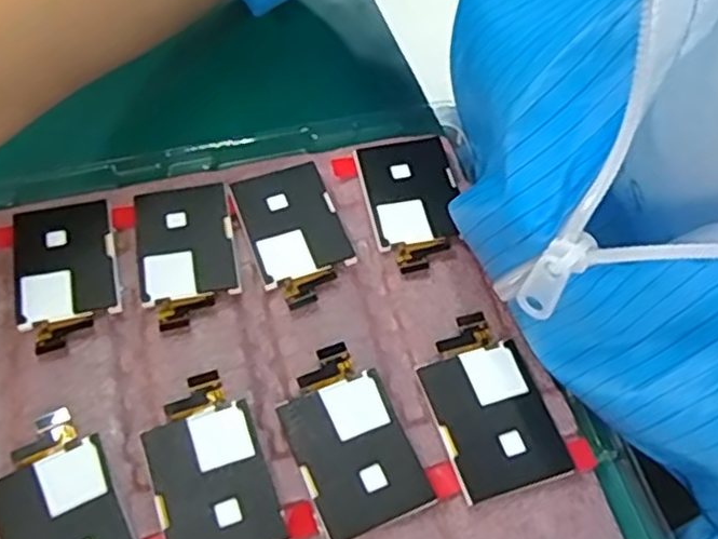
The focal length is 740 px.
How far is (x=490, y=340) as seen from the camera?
0.838ft

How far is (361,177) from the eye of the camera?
11.32 inches

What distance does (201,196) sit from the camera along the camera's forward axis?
0.278 metres

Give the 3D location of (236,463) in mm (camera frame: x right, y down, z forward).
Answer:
(-38, 60, 227)

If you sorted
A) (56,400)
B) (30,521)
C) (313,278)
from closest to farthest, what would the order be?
(30,521)
(56,400)
(313,278)

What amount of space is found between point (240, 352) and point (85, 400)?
0.173 feet

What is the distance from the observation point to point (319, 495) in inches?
8.82

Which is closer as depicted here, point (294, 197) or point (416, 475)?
point (416, 475)

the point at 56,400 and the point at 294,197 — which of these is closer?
the point at 56,400

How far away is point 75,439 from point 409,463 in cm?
10.5

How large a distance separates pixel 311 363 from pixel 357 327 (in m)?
0.021

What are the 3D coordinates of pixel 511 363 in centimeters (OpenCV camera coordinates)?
(5.1, 3.1, 25.1)

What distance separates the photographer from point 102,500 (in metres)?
0.217

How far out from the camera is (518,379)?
0.248 m

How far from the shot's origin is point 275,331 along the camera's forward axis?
0.842 feet

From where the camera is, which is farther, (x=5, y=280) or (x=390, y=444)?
(x=5, y=280)

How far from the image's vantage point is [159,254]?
10.41 inches

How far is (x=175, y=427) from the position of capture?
0.230 meters

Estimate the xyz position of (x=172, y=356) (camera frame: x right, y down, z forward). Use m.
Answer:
(-0.064, 0.030, 0.249)

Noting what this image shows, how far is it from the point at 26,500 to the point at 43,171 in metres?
0.135

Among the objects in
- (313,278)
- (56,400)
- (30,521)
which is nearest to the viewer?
(30,521)

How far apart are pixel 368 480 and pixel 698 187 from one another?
0.124 meters

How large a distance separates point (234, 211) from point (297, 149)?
0.046 m
